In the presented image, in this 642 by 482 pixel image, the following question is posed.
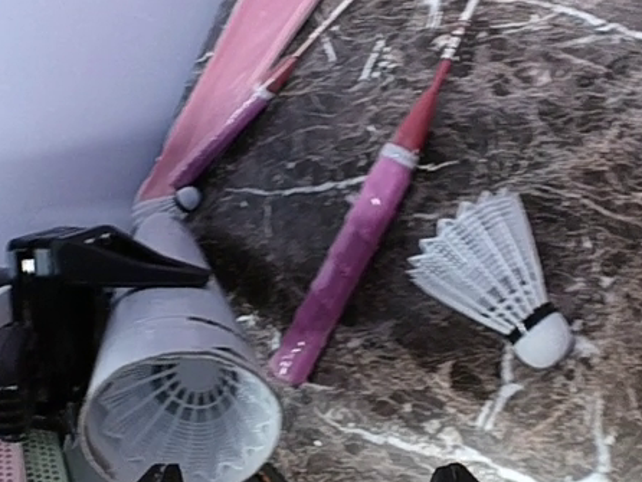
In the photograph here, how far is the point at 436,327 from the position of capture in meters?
0.27

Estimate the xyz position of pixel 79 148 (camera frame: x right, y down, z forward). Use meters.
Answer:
(-0.367, -0.141, 0.682)

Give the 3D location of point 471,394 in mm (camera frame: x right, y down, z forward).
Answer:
(78, 79, 239)

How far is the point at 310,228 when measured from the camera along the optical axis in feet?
1.25

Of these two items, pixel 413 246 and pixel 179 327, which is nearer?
pixel 179 327

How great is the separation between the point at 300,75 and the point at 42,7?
1.496ft

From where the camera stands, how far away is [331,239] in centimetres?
35.6

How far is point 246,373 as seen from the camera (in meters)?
0.16

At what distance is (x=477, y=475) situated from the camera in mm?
221

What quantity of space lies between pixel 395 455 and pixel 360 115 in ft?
0.80

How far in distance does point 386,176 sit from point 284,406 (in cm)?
17.9

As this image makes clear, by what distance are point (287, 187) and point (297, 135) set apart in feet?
0.16

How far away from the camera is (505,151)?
10.33 inches

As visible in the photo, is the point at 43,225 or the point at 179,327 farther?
the point at 43,225

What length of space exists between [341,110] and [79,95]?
1.586 feet

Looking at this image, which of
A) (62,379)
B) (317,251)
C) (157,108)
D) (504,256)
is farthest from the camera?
(157,108)

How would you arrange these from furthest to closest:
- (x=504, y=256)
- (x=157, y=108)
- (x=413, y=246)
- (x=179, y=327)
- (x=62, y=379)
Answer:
(x=157, y=108) → (x=413, y=246) → (x=62, y=379) → (x=504, y=256) → (x=179, y=327)

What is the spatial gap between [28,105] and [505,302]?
697 millimetres

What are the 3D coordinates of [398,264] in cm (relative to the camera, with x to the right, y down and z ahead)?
(4.8, 1.4, 30.2)

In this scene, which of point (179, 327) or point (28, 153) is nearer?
point (179, 327)

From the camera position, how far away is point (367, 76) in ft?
1.23

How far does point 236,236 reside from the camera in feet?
1.51

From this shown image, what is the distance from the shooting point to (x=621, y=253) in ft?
0.65
